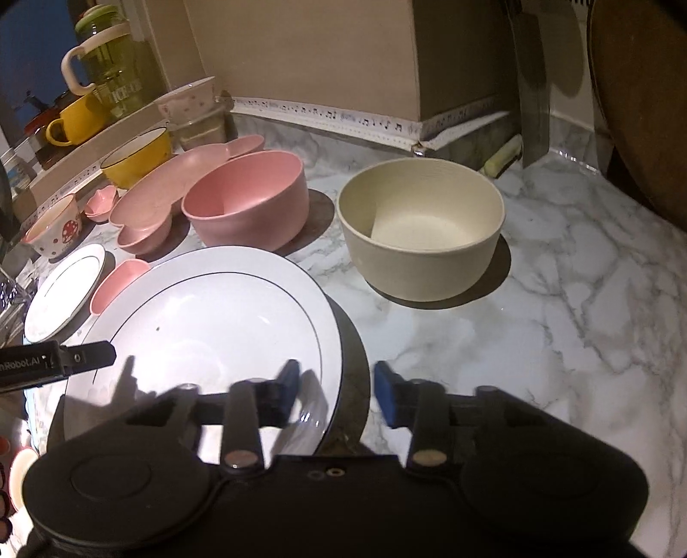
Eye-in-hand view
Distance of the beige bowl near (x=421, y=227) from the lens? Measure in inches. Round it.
10in.
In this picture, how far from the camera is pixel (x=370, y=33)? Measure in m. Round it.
0.21m.
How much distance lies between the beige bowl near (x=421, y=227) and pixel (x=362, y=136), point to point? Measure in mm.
110mm.
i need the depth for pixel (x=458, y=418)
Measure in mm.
73mm.
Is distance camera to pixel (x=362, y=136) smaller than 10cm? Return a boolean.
False
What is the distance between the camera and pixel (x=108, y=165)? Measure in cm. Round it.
41cm.
